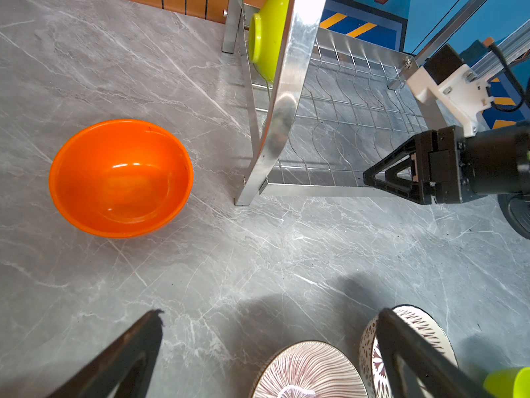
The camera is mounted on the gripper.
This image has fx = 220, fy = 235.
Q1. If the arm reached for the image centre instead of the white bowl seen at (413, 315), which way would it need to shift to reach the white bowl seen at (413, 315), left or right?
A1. right

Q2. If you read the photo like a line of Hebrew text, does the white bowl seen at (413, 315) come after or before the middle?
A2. before

